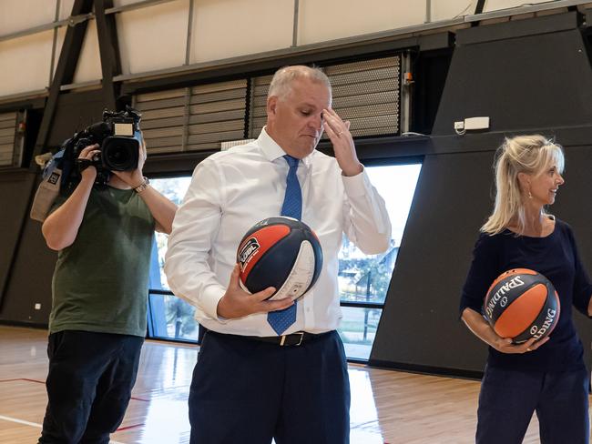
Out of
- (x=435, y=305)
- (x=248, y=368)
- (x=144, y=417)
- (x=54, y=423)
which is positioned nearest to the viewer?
(x=248, y=368)

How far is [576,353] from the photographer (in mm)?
2238

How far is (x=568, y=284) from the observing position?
7.67 ft

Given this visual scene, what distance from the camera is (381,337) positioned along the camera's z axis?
24.6 feet

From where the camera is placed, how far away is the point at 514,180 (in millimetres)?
2348

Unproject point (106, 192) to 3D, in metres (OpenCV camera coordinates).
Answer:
(-0.70, -0.11, 2.67)

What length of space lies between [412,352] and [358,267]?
1.27 m

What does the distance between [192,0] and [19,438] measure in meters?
6.76

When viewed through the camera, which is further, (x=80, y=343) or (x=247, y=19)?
(x=247, y=19)

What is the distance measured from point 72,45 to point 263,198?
9.40m

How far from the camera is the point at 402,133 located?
764 cm

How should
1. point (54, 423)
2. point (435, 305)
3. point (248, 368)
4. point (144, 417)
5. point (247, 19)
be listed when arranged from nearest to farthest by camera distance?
point (248, 368)
point (54, 423)
point (144, 417)
point (435, 305)
point (247, 19)

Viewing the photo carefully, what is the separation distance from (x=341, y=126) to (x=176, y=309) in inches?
318

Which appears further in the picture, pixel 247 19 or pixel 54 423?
pixel 247 19

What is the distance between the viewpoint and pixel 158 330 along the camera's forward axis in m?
9.71

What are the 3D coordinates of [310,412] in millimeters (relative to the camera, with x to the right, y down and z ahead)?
(35, 471, 1803)

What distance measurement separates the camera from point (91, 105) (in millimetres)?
10281

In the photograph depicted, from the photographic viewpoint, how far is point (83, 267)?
2568 mm

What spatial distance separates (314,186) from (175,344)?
7513 mm

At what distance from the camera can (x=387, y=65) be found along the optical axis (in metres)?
7.75

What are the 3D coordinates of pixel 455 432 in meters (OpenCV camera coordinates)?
(0.98, 1.29, 4.46)

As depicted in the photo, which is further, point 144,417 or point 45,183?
point 144,417

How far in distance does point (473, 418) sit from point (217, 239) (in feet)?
11.6
